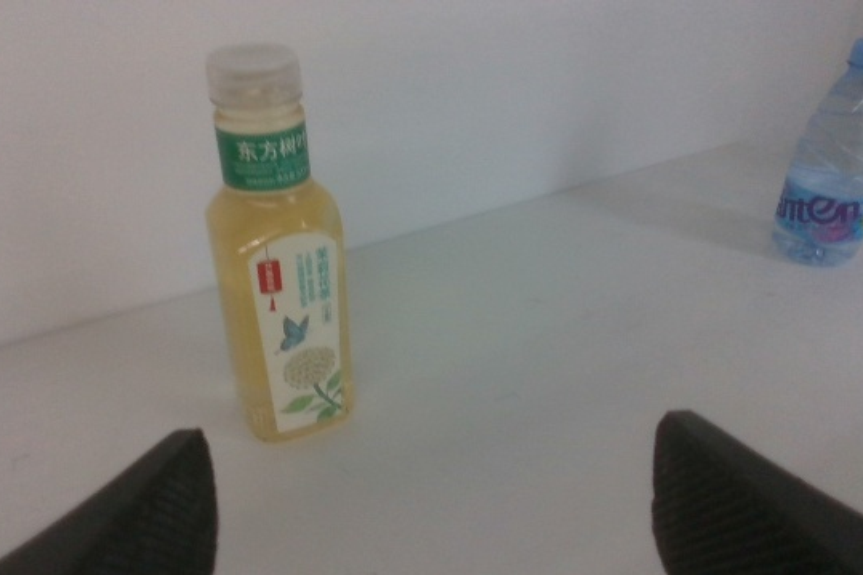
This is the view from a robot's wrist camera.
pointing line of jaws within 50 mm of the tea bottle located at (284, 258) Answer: nope
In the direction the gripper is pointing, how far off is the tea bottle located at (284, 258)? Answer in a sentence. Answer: Along where the gripper points, the separation between its tips and the tea bottle located at (284, 258) is 222 mm.
